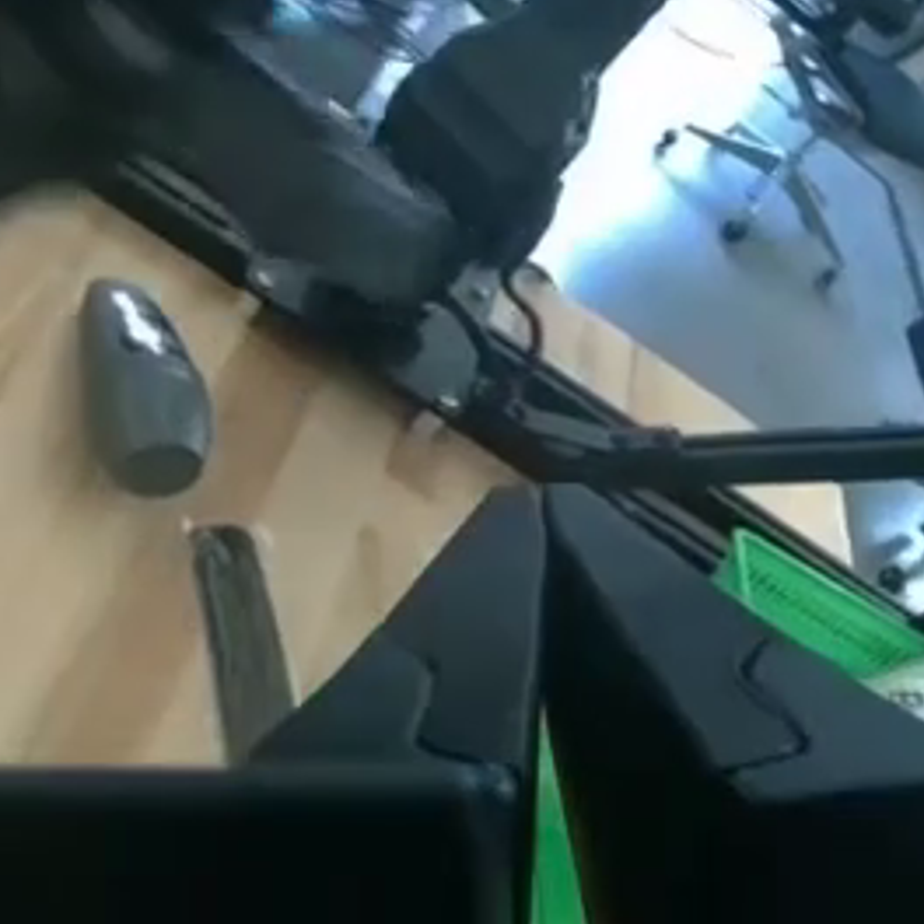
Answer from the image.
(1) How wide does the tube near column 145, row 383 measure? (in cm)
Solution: About 4.9 cm, judging by the image.
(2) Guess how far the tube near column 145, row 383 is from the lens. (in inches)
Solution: About 17.2 in from the camera.
